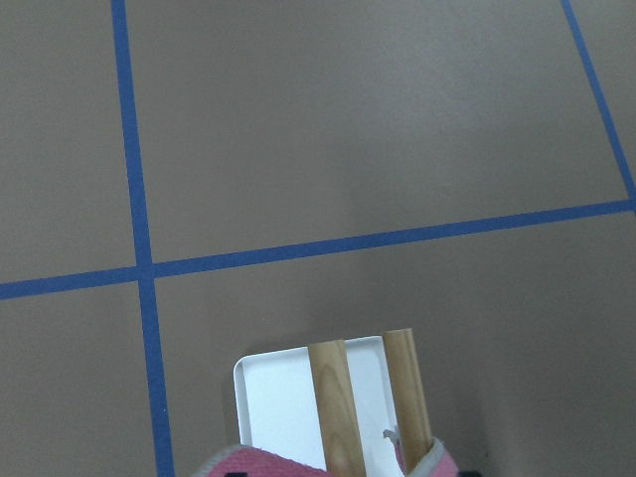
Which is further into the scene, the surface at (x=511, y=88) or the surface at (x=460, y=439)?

The surface at (x=511, y=88).

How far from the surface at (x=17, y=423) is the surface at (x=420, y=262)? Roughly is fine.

Around 0.28 meters.

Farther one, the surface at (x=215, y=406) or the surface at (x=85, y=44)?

The surface at (x=85, y=44).

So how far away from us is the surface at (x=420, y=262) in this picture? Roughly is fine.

Around 0.34 meters.

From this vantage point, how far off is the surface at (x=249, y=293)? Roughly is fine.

Around 0.31 meters.

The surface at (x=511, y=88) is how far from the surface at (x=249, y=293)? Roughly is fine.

Around 0.28 meters.

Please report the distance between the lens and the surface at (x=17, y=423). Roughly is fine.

Around 0.27 meters.

